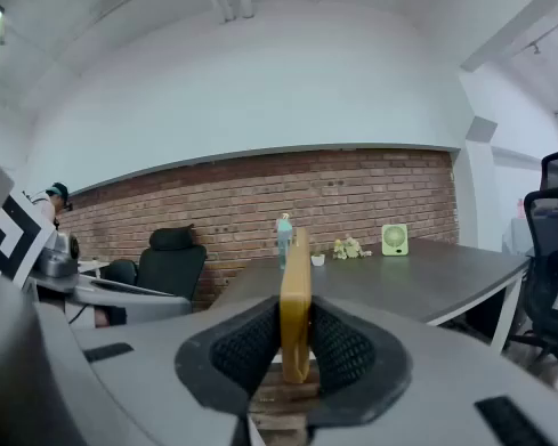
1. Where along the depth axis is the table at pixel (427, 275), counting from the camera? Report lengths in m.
Depth: 0.457 m.
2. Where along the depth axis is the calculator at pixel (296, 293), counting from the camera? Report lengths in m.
Depth: 0.094 m.
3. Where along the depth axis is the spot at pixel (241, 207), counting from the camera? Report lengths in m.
Depth: 1.117 m.
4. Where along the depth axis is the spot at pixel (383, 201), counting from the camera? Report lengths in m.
Depth: 1.045 m.
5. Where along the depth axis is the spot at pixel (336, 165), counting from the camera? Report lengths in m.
Depth: 1.062 m.
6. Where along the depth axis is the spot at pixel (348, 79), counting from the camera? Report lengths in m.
Depth: 0.896 m.
